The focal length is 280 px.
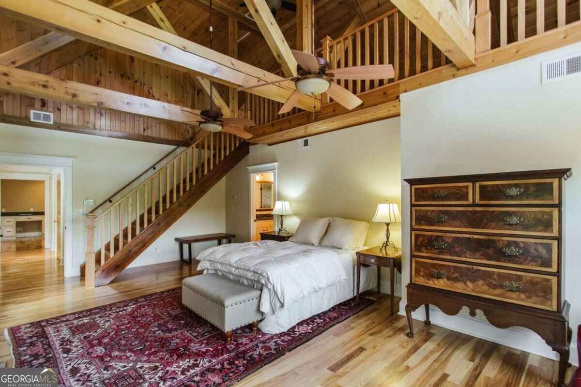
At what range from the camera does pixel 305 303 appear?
3.09m

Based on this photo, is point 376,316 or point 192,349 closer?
point 192,349

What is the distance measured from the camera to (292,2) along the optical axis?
17.0 feet

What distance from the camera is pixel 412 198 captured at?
2.67 metres

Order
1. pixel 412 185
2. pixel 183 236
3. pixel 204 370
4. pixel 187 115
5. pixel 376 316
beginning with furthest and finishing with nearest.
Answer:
1. pixel 183 236
2. pixel 187 115
3. pixel 376 316
4. pixel 412 185
5. pixel 204 370

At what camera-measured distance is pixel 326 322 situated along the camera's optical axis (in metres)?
3.06

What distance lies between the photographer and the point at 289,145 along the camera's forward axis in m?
5.69

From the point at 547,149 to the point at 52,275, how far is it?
7197 mm

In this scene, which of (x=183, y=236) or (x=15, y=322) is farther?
(x=183, y=236)

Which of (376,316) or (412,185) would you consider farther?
(376,316)

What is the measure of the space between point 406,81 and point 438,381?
2934 millimetres

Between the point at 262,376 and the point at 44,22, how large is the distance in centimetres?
309

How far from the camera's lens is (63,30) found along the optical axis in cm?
218

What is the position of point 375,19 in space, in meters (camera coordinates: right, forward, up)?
(1.04, 3.47, 2.14)

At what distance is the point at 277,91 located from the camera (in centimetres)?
365

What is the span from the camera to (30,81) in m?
3.13

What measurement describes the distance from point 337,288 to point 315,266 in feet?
1.81

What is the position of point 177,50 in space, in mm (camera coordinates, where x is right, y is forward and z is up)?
(-1076, 2701, 1373)

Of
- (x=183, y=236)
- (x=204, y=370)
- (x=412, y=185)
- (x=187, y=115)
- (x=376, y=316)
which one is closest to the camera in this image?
(x=204, y=370)

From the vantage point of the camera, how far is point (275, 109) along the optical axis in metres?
5.12

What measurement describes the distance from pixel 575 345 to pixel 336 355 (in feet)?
6.31

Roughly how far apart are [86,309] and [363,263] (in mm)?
3467

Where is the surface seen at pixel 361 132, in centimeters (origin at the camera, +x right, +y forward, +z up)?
(112, 444, 95)
